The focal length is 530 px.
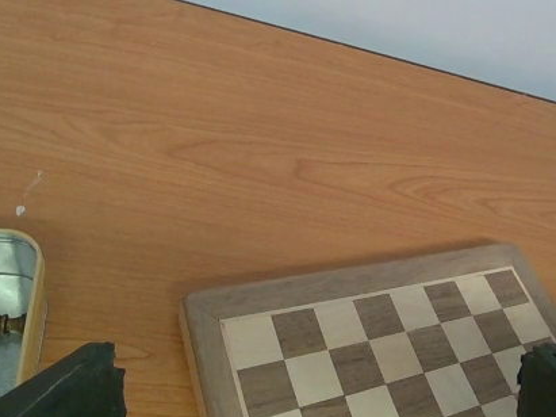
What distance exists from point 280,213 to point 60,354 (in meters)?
0.185

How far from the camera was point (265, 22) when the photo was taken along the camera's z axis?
0.602 meters

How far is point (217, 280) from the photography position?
375 mm

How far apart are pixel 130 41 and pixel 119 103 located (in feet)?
0.272

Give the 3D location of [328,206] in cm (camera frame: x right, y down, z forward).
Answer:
(4.2, -0.2, 44.2)

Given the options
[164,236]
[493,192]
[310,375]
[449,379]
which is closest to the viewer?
[310,375]

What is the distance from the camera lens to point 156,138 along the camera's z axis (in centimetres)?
43.5

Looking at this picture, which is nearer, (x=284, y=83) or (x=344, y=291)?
(x=344, y=291)

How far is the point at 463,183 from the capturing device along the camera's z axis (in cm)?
50.8

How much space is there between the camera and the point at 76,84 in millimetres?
446

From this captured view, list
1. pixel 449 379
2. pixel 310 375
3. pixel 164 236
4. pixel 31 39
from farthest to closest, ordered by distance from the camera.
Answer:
1. pixel 31 39
2. pixel 164 236
3. pixel 449 379
4. pixel 310 375

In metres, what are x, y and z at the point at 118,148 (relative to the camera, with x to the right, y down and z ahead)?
(-0.123, -0.047, 0.419)

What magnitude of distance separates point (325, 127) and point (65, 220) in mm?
243

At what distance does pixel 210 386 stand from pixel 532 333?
0.246 meters

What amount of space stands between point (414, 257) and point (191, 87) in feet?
0.812

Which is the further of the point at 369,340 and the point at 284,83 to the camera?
the point at 284,83

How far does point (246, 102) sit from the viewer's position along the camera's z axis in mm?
490

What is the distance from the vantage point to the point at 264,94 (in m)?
0.503

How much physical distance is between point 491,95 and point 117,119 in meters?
0.434

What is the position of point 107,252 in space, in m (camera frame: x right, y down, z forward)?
(-0.114, 0.029, 0.366)

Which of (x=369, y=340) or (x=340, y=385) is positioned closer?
(x=340, y=385)

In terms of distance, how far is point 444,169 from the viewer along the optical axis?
51.2cm

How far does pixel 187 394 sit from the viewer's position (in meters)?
0.326
